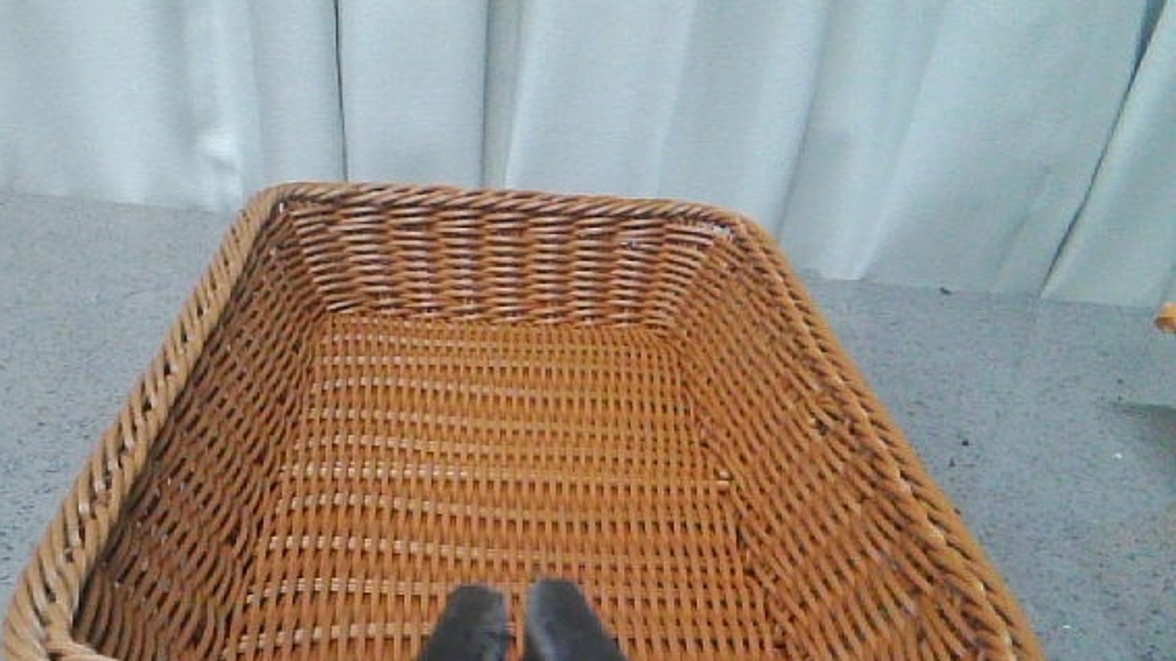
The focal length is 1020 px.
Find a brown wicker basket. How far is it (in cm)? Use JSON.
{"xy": [413, 392], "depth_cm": 43.1}
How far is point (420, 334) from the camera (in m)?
0.48
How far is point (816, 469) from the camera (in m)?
0.34
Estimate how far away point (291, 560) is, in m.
0.33
